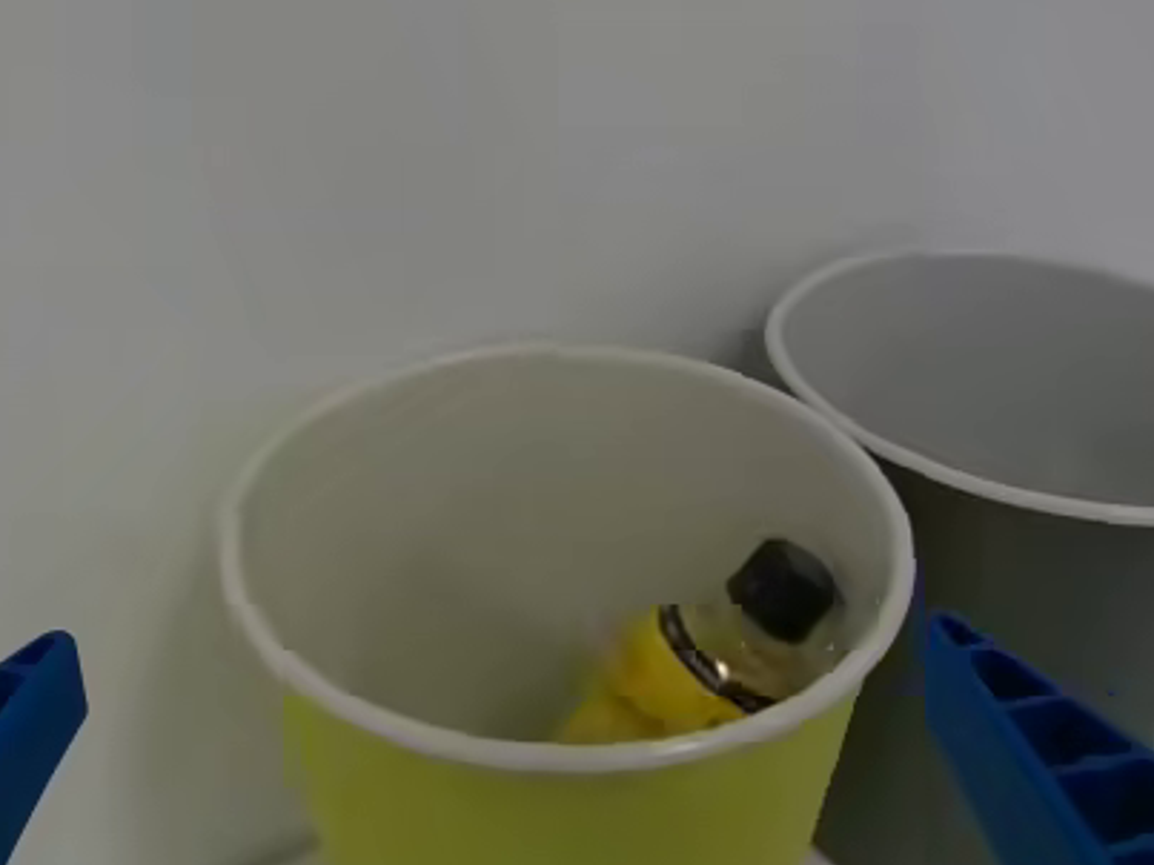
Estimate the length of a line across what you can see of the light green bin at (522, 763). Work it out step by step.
Real span ≈ 16.5 cm
Endpoints: (321, 829), (885, 646)
Span in the image = √((885 − 321)² + (829 − 646)²) = 593 px
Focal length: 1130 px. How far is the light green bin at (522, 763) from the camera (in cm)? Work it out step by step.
Distance from the camera = focal length × real span / span in the image = 1130 × 16.5 / 593 = 31.4 cm
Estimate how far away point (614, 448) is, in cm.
44.1
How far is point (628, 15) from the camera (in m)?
0.403
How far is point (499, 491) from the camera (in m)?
0.444
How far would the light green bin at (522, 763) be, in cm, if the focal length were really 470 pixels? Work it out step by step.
Distance from the camera = focal length × real span / span in the image = 470 × 16.5 / 593 = 13.1 cm
